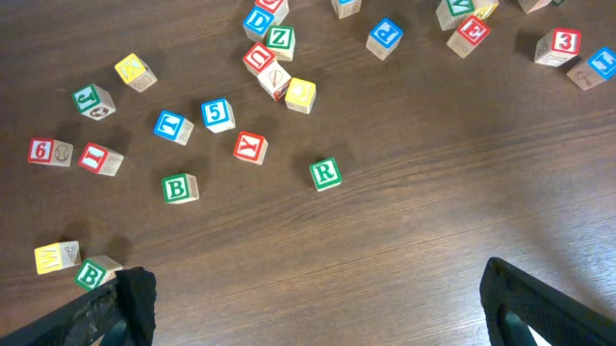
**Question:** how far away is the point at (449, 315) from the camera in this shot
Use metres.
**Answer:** About 0.360 metres.

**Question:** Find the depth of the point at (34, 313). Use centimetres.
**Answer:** About 38.3 centimetres.

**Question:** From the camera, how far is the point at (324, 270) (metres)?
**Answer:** About 0.373 metres.

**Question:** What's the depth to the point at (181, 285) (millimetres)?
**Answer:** About 379 millimetres.

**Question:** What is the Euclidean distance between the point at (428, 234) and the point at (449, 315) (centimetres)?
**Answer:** About 9.5 centimetres.

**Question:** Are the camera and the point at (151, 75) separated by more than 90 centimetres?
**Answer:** No.

